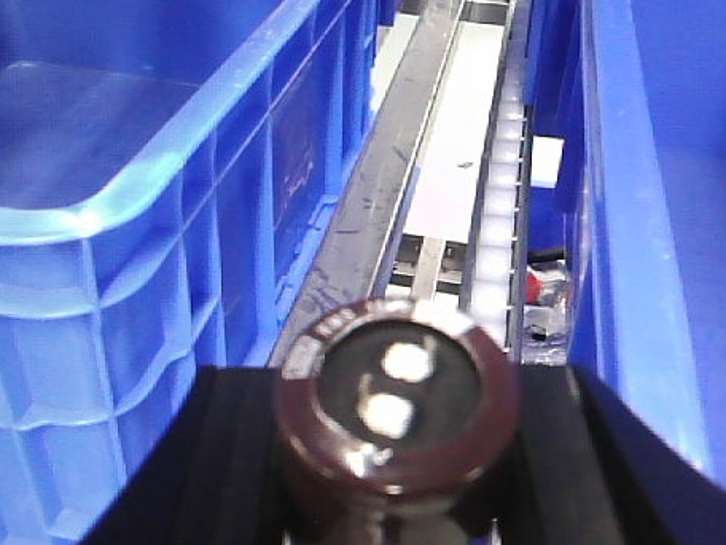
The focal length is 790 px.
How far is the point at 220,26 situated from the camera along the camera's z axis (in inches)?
24.50

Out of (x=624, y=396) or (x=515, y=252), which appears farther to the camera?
(x=515, y=252)

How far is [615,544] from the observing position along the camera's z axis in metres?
0.090

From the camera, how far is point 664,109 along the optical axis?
1.785ft

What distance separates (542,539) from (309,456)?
0.089 ft

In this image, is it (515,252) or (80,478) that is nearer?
(80,478)

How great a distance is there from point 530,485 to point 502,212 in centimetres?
47.3

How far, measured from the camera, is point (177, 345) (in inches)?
11.30

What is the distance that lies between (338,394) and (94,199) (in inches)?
6.08

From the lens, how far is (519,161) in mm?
616

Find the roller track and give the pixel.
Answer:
(500,187)

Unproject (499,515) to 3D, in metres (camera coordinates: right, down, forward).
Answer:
(0.016, 0.029, 0.098)

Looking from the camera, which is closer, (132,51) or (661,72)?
(661,72)

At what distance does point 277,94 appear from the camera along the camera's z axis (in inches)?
13.95

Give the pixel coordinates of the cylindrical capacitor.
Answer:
[394,402]

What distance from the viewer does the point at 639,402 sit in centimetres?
16.5

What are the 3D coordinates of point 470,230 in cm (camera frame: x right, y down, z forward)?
(7.1, -2.8, 53.4)

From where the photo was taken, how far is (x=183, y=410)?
10.5cm

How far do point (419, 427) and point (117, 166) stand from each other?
505 millimetres
